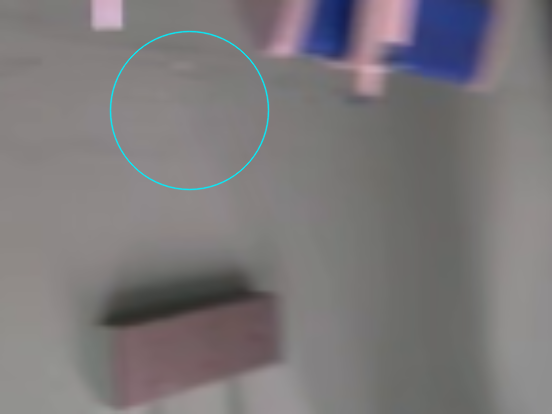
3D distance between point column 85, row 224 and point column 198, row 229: 6.8 in
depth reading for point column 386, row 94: 49.1 in
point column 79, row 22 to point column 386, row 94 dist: 24.6 in
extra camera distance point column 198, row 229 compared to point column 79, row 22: 5.3 in
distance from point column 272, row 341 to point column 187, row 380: 5.9 in
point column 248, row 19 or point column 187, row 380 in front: Point column 248, row 19
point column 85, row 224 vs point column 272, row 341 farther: Point column 272, row 341
